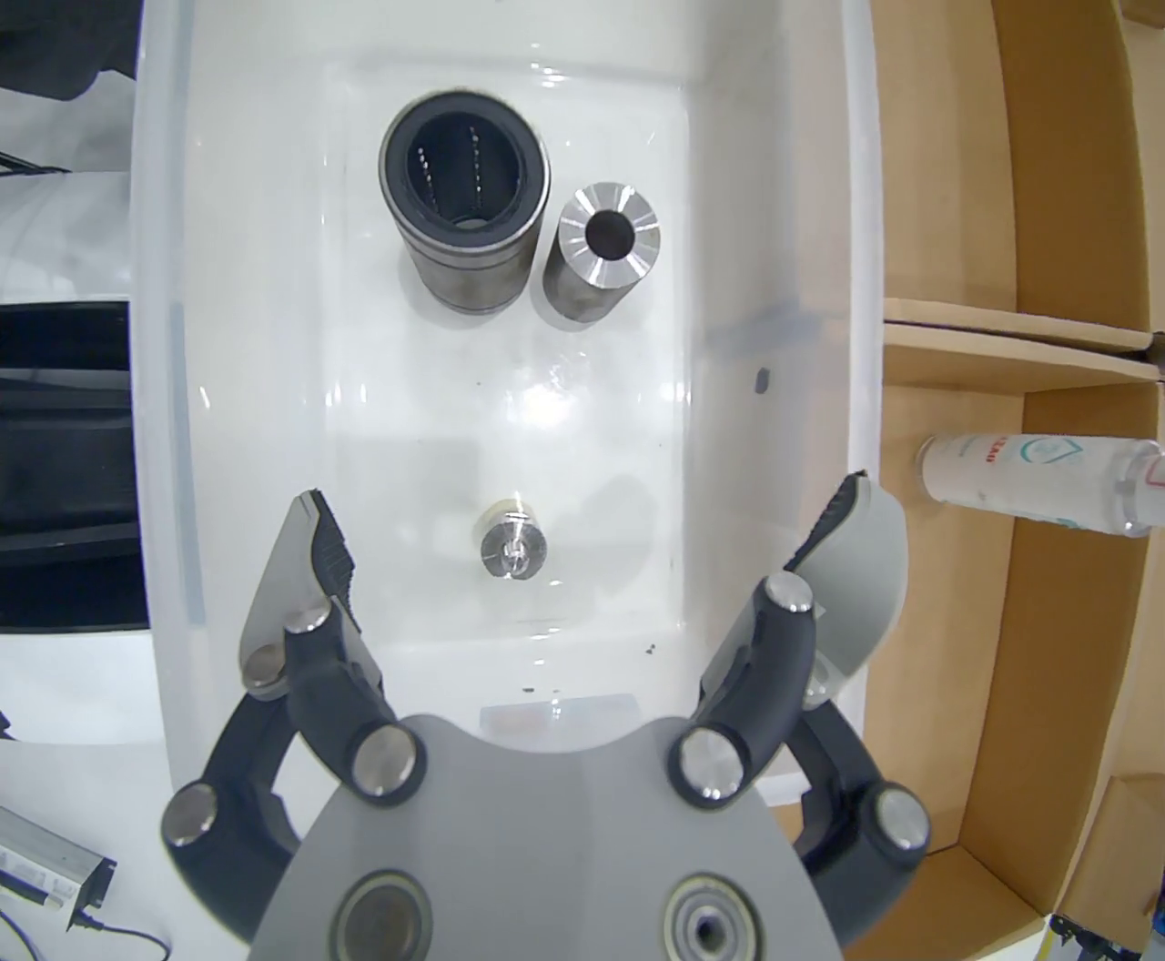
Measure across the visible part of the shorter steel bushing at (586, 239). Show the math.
Physical size: about 3.7 cm
Edge pixels: (560, 213), (634, 287)
Apparent size = sqrt((634 - 560)^2 + (287 - 213)^2) = 105 px
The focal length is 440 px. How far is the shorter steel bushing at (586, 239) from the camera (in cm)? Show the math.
Depth = focal length * physical size / apparent size = 440 * 3.7 / 105 = 15.5 cm
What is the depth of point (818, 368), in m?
0.14
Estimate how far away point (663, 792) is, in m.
0.06
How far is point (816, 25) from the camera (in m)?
0.12
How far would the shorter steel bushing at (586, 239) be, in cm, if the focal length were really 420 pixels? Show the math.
Depth = focal length * physical size / apparent size = 420 * 3.7 / 105 = 14.8 cm
